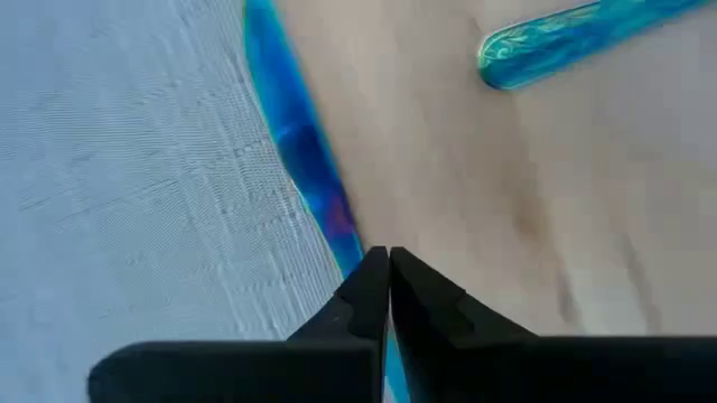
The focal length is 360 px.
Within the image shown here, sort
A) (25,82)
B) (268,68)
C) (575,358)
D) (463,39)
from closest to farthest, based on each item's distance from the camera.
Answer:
(575,358), (463,39), (268,68), (25,82)

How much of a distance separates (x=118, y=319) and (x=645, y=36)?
26.0cm

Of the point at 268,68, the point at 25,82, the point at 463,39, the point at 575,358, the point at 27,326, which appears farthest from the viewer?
the point at 27,326

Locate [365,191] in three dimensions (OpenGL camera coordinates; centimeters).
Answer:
(0.4, 0.4, -13.7)

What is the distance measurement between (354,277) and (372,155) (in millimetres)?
61

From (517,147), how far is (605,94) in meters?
0.03

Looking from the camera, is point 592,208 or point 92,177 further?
point 92,177

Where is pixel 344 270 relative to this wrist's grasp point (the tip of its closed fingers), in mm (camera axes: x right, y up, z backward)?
(-14, -9, -39)

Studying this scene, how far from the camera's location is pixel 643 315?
11.8 cm

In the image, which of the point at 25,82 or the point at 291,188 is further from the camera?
the point at 25,82

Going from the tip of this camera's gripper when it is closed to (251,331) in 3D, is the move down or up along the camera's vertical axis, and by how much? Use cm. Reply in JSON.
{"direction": "down", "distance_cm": 4.3}

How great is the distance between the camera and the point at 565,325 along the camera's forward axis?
12.6cm

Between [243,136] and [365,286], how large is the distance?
95mm

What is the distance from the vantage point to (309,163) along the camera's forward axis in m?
0.14

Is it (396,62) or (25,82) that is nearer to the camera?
(396,62)

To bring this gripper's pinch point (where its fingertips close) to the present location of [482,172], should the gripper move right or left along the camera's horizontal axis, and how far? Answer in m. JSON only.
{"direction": "right", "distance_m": 0.032}

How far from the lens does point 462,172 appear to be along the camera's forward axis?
12.4 centimetres

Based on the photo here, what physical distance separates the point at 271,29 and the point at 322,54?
22mm

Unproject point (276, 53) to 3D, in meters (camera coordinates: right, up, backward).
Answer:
(-0.029, 0.055, -0.134)

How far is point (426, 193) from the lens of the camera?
0.13m

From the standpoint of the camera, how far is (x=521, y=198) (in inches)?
4.74

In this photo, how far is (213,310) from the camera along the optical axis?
17.7 cm

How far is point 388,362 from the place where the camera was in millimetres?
145

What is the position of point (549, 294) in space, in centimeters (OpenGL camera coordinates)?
(6.8, -3.2, -12.5)

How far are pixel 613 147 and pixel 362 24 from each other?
0.288 feet

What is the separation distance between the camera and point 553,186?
0.382 feet

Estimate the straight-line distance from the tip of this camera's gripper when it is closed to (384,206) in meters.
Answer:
0.03
